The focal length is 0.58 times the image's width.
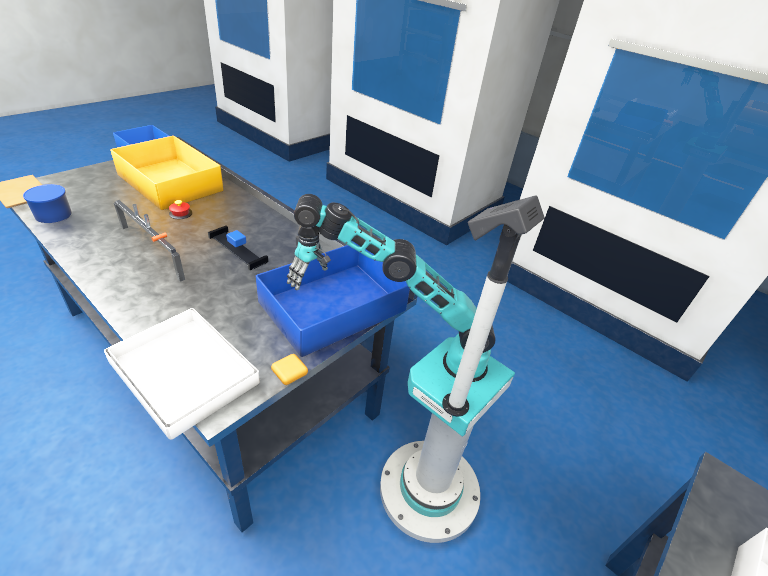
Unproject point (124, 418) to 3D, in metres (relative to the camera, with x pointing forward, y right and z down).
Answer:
(2.331, -1.337, 0.672)

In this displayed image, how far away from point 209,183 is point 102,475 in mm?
1511

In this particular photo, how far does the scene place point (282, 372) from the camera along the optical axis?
5.046 ft

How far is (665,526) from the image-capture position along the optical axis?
5.572 feet

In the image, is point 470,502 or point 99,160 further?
point 99,160

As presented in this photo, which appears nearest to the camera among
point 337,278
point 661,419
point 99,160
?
point 337,278

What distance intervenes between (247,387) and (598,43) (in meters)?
2.544

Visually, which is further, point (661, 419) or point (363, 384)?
point (661, 419)

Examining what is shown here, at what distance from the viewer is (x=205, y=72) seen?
253.05 inches

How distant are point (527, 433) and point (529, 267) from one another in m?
1.347

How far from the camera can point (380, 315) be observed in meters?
1.796

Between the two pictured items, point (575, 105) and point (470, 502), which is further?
point (575, 105)

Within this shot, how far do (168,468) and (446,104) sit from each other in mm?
2914

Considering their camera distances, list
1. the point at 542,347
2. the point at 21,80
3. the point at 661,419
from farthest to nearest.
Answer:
the point at 21,80 → the point at 542,347 → the point at 661,419

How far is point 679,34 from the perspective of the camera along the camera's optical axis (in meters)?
2.244

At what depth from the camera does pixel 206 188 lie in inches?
95.46

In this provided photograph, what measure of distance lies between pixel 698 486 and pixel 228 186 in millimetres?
2500

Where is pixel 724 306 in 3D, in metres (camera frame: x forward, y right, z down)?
(2.614, 1.966, 0.107)

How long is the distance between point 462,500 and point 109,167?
2.615 metres

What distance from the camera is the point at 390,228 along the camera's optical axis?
4.014 meters

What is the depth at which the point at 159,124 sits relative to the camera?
5276 millimetres

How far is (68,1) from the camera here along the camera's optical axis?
16.242ft

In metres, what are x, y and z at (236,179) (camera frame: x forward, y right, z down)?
(2.556, -0.833, -0.613)
